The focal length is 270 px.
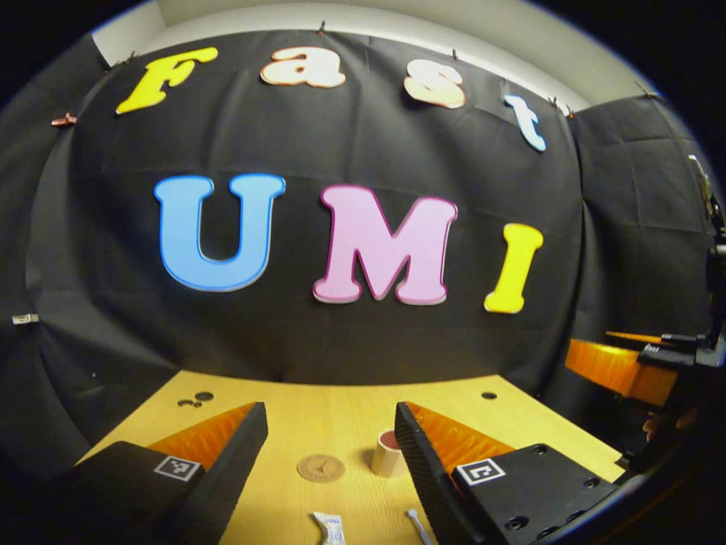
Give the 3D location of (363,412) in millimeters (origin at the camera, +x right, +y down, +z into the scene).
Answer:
(8, 403, 597)

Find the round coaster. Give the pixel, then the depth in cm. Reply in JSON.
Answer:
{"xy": [320, 467], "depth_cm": 37.2}

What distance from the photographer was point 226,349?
638 millimetres

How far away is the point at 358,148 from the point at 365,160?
1.63 inches

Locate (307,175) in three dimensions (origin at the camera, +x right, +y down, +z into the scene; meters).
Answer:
(-0.126, -0.267, 0.594)

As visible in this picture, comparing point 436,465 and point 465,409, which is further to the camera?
point 465,409

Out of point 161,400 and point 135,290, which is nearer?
point 161,400

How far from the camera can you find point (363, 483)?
0.34 metres

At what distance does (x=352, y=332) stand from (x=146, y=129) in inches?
35.33

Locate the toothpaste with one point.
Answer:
(332, 542)

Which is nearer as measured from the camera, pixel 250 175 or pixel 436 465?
pixel 436 465

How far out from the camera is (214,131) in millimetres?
520

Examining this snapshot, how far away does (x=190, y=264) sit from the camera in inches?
21.87

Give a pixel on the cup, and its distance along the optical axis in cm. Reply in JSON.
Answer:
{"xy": [387, 453], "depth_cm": 34.6}

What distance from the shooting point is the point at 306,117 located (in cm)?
56.6

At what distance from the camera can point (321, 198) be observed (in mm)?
610

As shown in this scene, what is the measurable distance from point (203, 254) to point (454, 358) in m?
0.78

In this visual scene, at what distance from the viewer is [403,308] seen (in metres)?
0.69

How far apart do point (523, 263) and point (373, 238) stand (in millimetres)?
487

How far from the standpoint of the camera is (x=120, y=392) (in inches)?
18.93

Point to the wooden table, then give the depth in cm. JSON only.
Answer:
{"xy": [320, 415], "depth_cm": 56.6}
